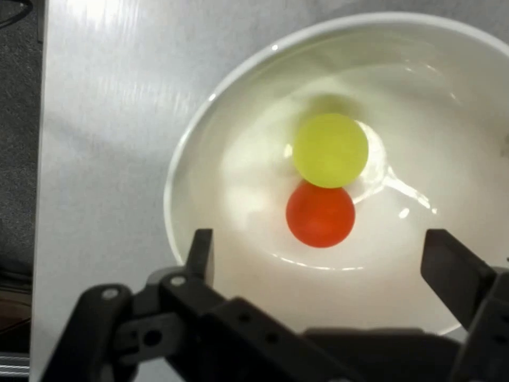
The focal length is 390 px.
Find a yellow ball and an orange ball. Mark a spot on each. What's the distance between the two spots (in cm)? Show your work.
Yellow ball: at (330, 150), depth: about 18.5 cm
Orange ball: at (321, 217), depth: about 21.3 cm
Offset in the image plane: about 3.4 cm
Depth offset = 21.3 - 18.5 = 2.8 cm
Straight-line distance = sqrt(offset in the image plane^2 + depth offset^2) = sqrt(3.4^2 + 2.8^2) = 4.4 cm
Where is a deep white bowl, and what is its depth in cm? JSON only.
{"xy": [229, 287], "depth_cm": 21.1}
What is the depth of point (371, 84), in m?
0.189
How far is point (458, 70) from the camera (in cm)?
15.9
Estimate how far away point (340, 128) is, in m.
0.185
